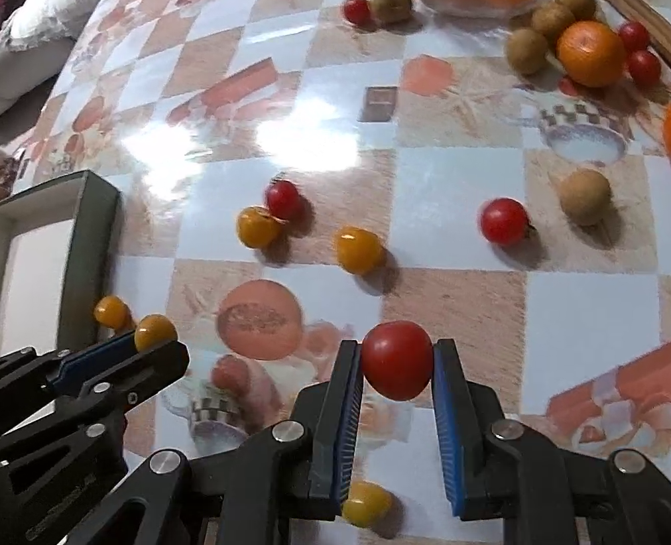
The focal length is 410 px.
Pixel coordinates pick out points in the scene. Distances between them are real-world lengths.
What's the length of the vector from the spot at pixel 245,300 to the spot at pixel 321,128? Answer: 10.4 centimetres
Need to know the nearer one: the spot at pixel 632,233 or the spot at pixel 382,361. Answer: the spot at pixel 382,361
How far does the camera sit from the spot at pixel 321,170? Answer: 21.7 centimetres
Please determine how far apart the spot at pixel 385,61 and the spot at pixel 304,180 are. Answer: 8.9 centimetres
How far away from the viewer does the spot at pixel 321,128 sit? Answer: 22.4 centimetres
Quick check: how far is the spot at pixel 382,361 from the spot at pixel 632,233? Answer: 13.8 centimetres
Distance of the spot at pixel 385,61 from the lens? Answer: 22.2 centimetres
